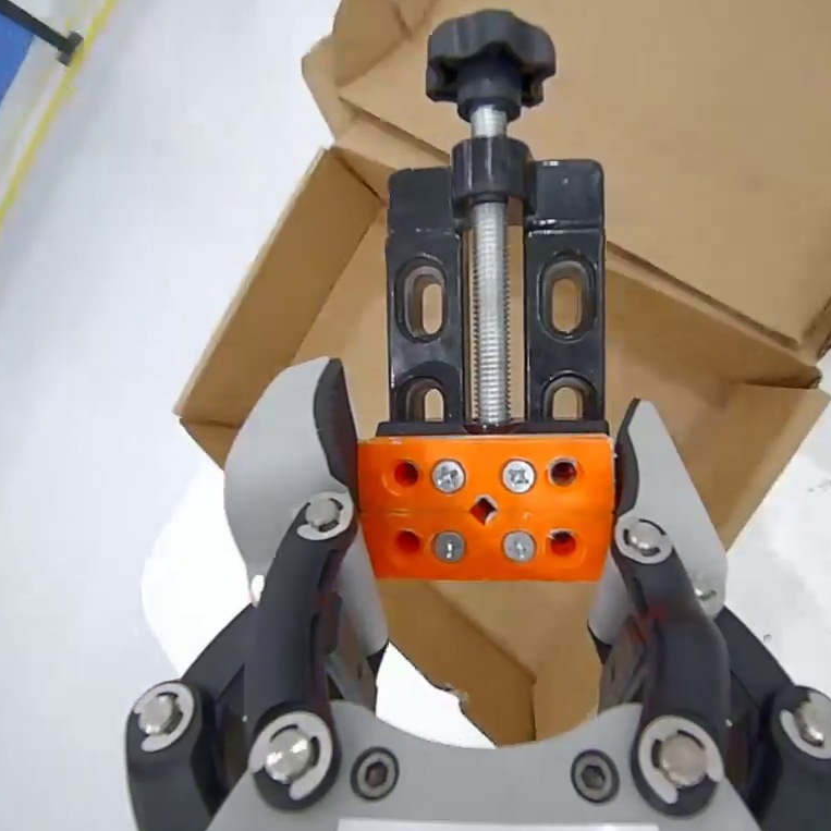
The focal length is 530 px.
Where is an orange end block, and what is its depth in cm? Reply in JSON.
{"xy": [552, 530], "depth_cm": 10.7}
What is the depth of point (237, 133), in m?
1.483
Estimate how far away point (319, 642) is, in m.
0.073
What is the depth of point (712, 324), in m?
0.234
